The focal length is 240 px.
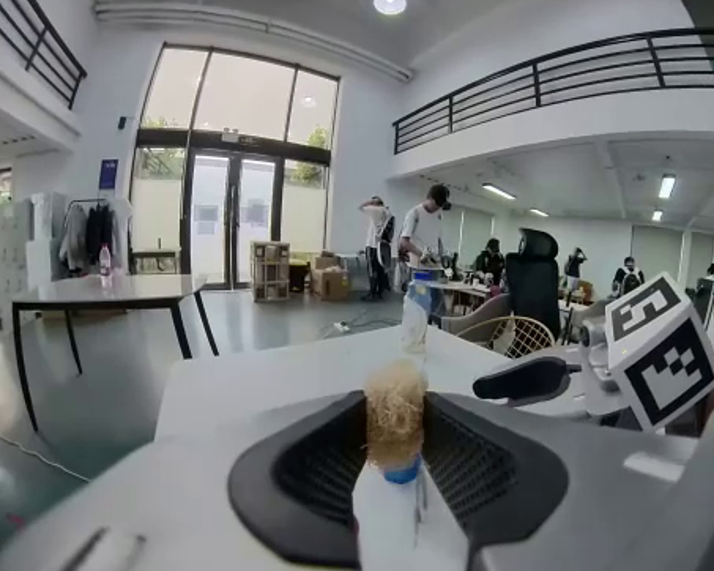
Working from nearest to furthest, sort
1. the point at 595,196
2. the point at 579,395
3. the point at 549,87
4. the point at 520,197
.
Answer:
the point at 579,395 → the point at 549,87 → the point at 595,196 → the point at 520,197

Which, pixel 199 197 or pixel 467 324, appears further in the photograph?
pixel 199 197

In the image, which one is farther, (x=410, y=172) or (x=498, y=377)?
(x=410, y=172)

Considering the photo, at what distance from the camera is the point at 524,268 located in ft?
3.40

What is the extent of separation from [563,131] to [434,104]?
2.35 metres

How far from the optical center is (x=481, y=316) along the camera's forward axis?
1.09 m

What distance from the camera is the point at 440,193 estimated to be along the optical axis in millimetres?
2209

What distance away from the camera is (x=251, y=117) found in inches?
133.18

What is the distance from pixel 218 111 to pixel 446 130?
3767 mm

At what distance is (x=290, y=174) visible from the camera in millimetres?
3988

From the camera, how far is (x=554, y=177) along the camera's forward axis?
3.03 meters

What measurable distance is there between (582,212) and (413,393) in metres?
6.44

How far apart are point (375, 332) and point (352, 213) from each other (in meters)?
3.92

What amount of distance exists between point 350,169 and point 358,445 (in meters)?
4.61

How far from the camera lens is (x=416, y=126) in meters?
3.83

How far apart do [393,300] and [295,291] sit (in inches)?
67.39

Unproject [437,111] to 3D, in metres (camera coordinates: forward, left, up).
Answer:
(3.330, -1.296, 2.985)

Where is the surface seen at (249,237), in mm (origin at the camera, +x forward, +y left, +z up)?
(3913, 1839, 807)

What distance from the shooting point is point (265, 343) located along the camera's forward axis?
2284mm

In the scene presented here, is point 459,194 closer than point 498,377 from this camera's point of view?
No

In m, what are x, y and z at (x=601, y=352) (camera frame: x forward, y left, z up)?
(0.122, -0.182, -0.054)

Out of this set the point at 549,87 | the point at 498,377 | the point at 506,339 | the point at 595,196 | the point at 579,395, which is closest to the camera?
the point at 579,395

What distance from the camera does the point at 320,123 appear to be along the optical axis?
3940mm
